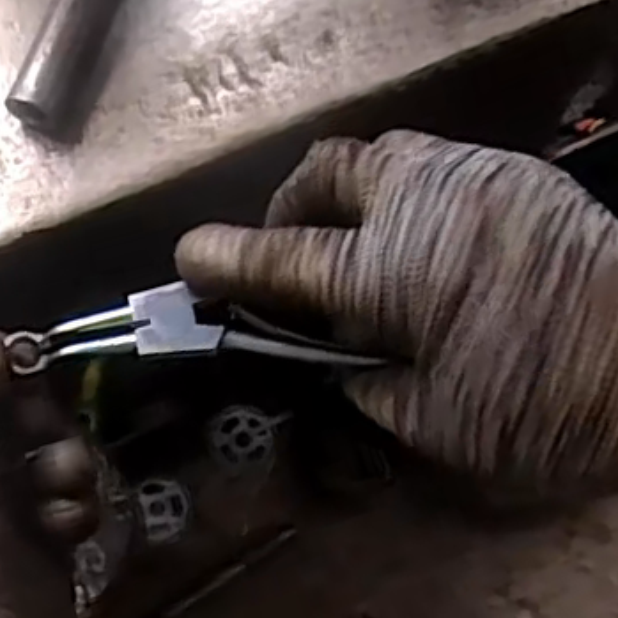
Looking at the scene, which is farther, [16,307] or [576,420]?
[16,307]

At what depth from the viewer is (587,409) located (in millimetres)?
295

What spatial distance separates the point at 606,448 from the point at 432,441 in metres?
0.051

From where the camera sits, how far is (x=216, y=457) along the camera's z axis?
78.0 cm

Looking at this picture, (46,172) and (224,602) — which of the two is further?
(224,602)

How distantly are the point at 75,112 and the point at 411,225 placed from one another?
15.3 cm

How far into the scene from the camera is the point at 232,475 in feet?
2.569

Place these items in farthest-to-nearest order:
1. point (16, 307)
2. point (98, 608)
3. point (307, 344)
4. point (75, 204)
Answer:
1. point (98, 608)
2. point (16, 307)
3. point (75, 204)
4. point (307, 344)

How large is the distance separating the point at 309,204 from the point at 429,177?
0.141 feet

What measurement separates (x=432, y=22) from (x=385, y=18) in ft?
0.063

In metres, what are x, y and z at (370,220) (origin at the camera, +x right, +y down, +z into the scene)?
(0.019, -0.027, 0.315)

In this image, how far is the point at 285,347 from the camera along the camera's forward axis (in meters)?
0.339

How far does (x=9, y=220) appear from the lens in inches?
14.64

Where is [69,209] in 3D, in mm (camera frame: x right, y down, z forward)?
(-88, -37, 377)

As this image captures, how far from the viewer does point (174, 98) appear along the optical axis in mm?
393

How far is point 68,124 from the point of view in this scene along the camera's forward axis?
38.4cm

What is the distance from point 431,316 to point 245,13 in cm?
17.5

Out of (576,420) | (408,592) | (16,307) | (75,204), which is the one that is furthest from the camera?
(408,592)

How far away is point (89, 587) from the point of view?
24.62 inches

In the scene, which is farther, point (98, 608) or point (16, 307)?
point (98, 608)

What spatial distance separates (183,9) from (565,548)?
1.860 ft

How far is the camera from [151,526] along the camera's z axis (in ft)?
2.553

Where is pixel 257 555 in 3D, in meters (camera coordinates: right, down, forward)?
(-0.039, 0.181, 0.781)
